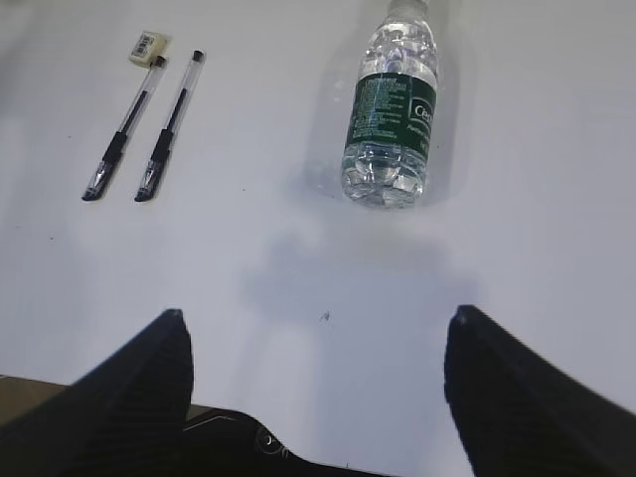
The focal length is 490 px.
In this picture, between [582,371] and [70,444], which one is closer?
[70,444]

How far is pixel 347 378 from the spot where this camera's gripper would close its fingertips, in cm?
24.0

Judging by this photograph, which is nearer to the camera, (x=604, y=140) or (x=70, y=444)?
(x=70, y=444)

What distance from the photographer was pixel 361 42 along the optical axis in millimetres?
423

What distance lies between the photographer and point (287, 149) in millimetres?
409

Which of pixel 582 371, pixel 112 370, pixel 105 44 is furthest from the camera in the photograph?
pixel 105 44

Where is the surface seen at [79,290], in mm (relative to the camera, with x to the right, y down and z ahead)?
(-202, 59, 413)

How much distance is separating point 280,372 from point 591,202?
0.250m

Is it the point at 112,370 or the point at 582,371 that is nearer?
the point at 112,370

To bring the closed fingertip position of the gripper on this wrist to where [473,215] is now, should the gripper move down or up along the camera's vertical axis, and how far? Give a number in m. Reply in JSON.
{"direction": "up", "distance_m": 0.029}

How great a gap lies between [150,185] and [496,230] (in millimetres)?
284

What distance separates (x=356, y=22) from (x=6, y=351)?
409mm

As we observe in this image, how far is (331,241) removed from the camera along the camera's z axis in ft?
1.235

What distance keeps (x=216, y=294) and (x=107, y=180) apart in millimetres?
153

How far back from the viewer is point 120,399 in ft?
0.265

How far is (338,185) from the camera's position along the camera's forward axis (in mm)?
389

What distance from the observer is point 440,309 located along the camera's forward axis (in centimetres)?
34.4

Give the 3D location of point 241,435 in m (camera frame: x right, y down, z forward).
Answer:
(-0.055, 0.153, 0.349)

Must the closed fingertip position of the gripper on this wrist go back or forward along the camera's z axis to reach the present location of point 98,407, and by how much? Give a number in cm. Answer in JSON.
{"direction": "back", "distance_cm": 4.5}

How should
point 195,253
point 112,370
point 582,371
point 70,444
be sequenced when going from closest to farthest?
point 70,444 → point 112,370 → point 582,371 → point 195,253

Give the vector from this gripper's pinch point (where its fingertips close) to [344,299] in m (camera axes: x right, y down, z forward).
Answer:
(0.019, 0.034, 0.240)

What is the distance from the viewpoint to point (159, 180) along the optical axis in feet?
1.403

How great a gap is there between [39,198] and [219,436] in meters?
0.274

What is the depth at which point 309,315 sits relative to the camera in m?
0.364

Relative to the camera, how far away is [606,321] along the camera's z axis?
0.318 m

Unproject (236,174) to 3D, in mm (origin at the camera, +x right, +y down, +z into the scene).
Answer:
(-71, -39, 413)

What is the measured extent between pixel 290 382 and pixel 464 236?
16.4cm
